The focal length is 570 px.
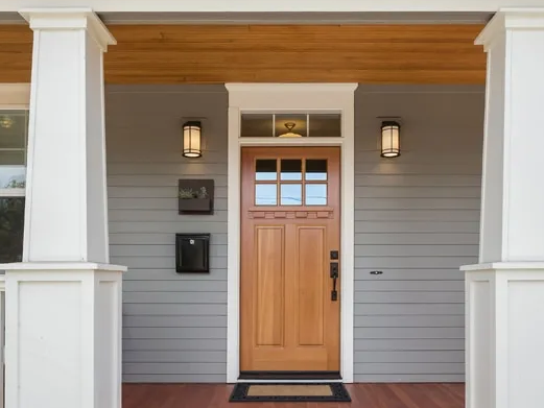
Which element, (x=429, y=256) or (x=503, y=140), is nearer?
(x=503, y=140)

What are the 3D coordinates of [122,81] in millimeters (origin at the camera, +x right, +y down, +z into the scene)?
(-1243, -1018, 4777)

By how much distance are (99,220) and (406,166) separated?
271 cm

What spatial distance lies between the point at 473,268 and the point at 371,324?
6.12ft

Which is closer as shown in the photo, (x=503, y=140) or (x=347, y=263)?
(x=503, y=140)

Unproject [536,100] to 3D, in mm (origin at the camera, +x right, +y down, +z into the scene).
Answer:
(1326, -519, 2808)

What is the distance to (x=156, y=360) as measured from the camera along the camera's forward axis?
4.76 metres

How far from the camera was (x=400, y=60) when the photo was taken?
4.12m

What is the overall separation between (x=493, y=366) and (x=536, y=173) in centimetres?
97

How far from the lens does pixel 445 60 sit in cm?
412

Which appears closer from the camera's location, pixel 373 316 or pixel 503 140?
pixel 503 140

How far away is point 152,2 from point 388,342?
3.23 metres

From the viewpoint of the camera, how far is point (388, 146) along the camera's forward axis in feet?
15.3

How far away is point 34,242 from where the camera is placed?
2.81 meters

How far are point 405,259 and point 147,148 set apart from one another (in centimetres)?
237

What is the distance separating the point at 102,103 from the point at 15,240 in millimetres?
2312

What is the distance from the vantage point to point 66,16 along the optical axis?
2881mm

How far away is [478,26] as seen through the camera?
3408mm

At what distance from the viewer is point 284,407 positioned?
394 centimetres

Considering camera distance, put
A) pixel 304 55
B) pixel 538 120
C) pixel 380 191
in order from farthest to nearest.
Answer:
pixel 380 191, pixel 304 55, pixel 538 120

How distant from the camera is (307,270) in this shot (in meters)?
4.82

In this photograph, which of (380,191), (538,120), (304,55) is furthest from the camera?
(380,191)

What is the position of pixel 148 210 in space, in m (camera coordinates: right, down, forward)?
(-1.04, 0.05, 4.82)
